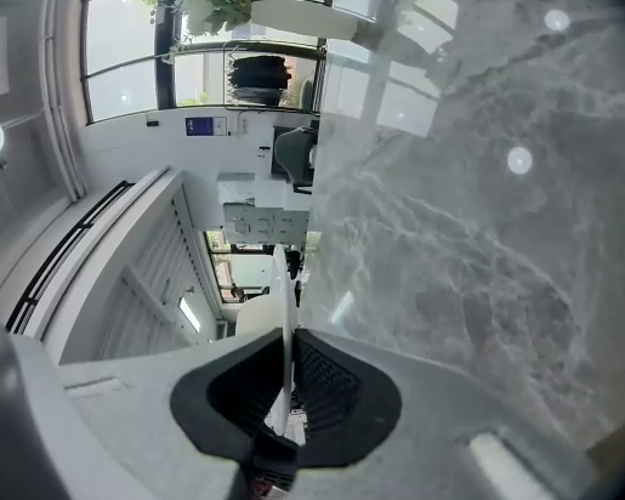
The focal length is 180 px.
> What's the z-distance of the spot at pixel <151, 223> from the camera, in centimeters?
roughly 181.2 centimeters
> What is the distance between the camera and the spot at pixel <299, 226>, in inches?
roughly 136.5 inches
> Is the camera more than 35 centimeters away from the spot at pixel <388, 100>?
no
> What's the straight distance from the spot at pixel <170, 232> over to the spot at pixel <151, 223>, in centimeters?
roughly 118.8 centimeters
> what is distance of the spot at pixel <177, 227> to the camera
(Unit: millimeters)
roughly 3144 millimeters
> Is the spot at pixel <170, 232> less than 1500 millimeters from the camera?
no
